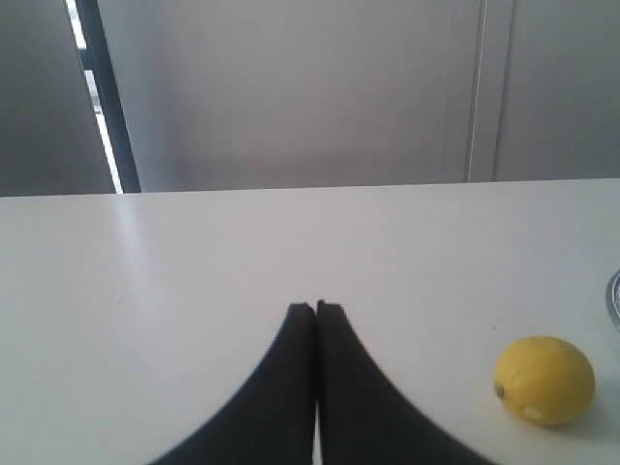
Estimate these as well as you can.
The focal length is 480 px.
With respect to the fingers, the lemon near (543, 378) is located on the right.
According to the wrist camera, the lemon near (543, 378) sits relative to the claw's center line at 0.132 m down.
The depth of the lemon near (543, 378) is 0.302 m.
